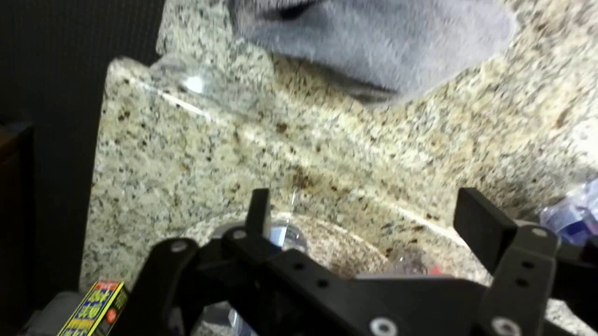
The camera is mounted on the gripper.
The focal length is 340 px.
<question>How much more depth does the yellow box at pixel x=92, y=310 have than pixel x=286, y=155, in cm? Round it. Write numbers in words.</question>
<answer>eighteen centimetres</answer>
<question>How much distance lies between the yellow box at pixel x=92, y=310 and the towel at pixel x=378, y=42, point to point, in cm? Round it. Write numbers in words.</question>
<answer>sixty-one centimetres</answer>
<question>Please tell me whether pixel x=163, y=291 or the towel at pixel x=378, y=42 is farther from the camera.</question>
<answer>the towel at pixel x=378, y=42</answer>
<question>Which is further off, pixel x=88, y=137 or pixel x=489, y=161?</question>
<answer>pixel x=88, y=137</answer>
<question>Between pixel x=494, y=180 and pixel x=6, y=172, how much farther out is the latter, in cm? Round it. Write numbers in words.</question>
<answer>one hundred twenty centimetres</answer>
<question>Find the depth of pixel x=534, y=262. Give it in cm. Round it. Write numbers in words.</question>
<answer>nine centimetres</answer>
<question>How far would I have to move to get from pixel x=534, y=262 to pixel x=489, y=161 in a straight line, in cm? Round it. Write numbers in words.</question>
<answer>forty-five centimetres</answer>
